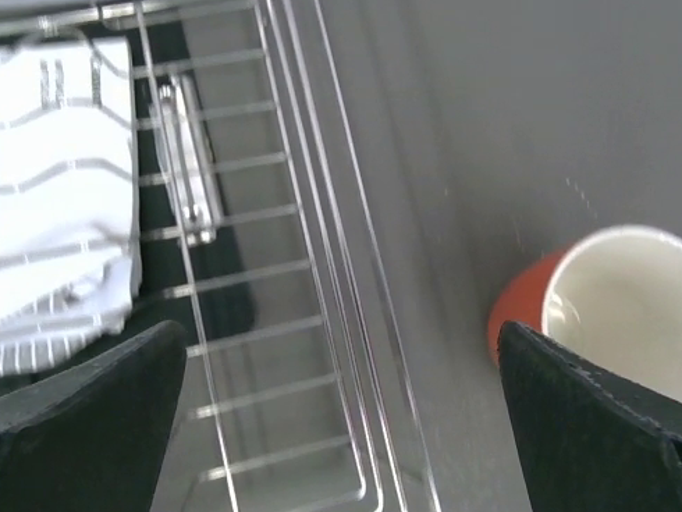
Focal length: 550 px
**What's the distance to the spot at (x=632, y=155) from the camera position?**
0.332 m from the camera.

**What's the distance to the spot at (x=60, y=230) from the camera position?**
0.287 m from the camera.

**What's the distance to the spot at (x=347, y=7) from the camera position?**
0.336 m from the camera.

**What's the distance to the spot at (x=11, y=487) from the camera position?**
0.074 m from the camera.

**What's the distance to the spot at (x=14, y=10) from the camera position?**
0.316 m from the camera.

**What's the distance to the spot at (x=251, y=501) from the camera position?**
0.282 m from the camera.

